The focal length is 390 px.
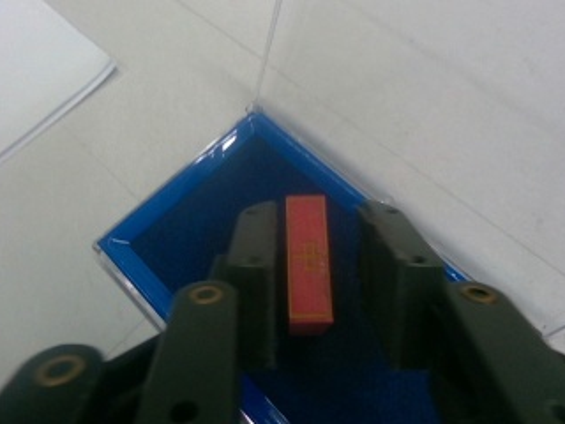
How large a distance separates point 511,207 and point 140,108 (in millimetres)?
172

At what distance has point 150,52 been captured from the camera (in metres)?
0.196

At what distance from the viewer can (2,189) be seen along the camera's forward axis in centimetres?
16.9

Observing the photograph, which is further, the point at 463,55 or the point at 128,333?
the point at 463,55

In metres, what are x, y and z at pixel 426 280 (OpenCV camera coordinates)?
(0.027, 0.013, 0.073)

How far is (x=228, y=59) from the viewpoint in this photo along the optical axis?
0.633 ft

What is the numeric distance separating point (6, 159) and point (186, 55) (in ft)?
0.320

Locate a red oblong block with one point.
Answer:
[308, 260]

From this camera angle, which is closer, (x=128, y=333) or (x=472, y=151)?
(x=128, y=333)

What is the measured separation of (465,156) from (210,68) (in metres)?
0.127

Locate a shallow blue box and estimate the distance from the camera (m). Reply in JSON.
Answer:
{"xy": [175, 239], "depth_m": 0.141}

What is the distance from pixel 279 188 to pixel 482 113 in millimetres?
104

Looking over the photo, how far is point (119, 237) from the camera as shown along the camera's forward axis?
0.462 ft

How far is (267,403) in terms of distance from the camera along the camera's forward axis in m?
0.121

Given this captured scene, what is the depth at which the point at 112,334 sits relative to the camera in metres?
0.145

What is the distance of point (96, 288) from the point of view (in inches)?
5.97

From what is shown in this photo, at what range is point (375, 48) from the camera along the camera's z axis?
19.2 cm

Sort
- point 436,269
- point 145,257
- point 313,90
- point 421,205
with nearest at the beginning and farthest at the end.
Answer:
1. point 436,269
2. point 145,257
3. point 421,205
4. point 313,90

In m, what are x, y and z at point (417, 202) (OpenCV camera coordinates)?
(0.057, -0.004, 0.161)
